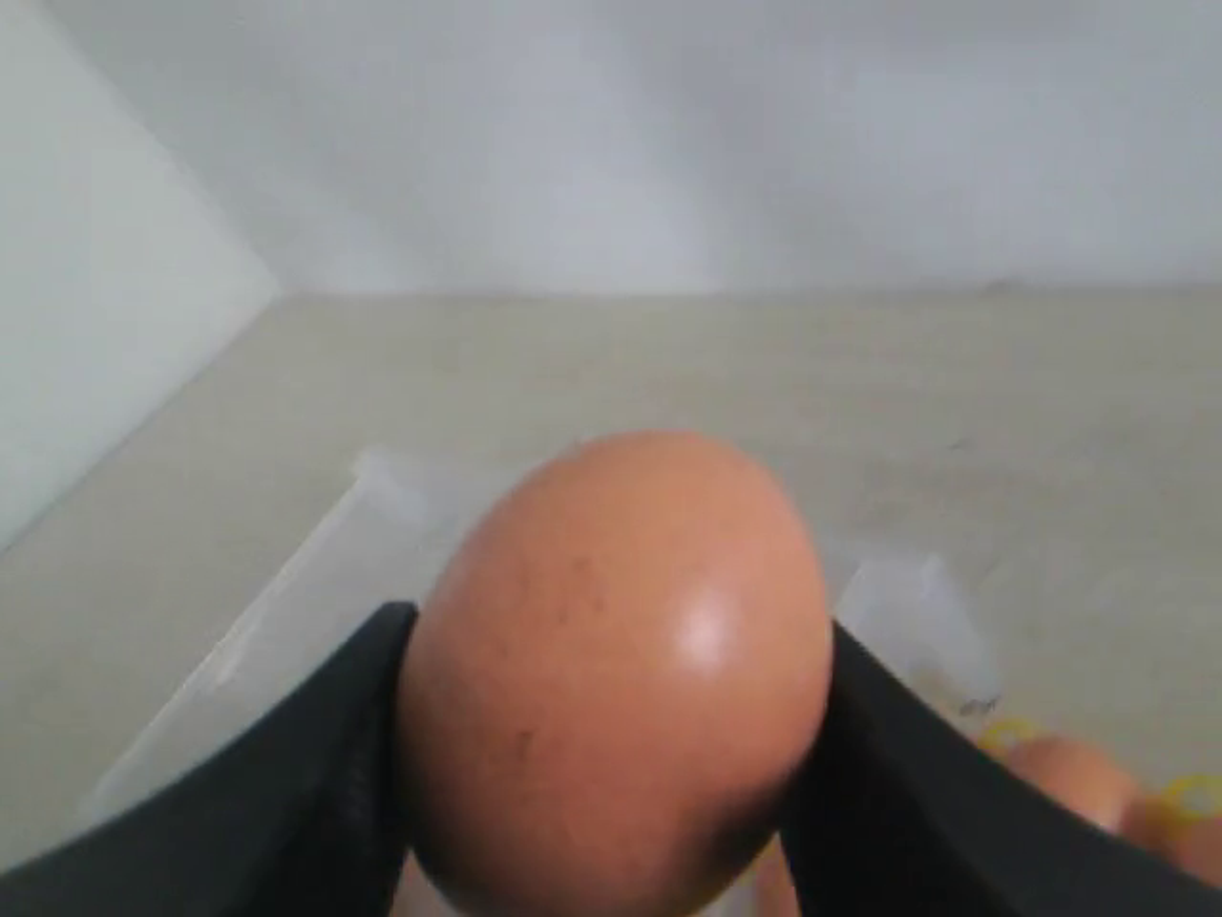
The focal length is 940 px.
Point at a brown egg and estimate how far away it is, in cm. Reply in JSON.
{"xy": [617, 667], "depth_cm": 8.4}
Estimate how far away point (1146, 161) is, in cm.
42.7
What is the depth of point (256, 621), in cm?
53.9
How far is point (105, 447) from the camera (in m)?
0.944
